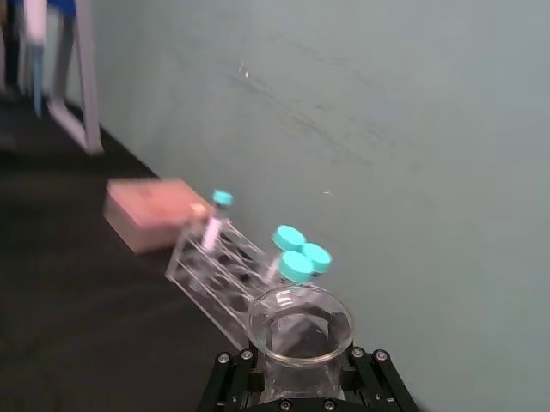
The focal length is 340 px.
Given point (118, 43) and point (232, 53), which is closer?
point (232, 53)

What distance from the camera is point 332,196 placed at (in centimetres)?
73.1

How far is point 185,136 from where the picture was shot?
3.182 feet

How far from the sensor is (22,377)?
0.871ft

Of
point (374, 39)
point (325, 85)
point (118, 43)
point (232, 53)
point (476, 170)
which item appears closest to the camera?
point (476, 170)

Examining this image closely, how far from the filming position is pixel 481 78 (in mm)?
546

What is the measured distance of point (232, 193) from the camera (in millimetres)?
896

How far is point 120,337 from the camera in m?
0.323

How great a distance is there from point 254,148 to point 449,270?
500 millimetres

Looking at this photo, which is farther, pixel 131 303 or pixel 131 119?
pixel 131 119

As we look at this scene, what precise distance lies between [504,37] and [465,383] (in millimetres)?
605

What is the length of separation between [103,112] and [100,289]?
3.403ft

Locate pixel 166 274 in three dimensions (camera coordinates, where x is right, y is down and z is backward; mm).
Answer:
(-132, 83, -413)

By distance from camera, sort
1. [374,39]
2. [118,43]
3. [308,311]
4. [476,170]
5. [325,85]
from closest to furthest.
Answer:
[308,311], [476,170], [374,39], [325,85], [118,43]

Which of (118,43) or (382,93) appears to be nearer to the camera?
(382,93)

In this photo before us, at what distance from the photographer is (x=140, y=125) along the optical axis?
42.84 inches

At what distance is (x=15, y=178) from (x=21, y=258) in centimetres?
16.3

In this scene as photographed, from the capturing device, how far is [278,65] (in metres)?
0.760

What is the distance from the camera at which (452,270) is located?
614mm

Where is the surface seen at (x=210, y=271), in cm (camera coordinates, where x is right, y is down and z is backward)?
(-7.5, 7.7, -39.8)

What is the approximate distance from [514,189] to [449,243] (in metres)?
0.136

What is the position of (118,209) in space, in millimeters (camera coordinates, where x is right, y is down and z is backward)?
(-199, 3, -430)

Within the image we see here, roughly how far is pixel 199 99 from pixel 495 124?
2.270ft
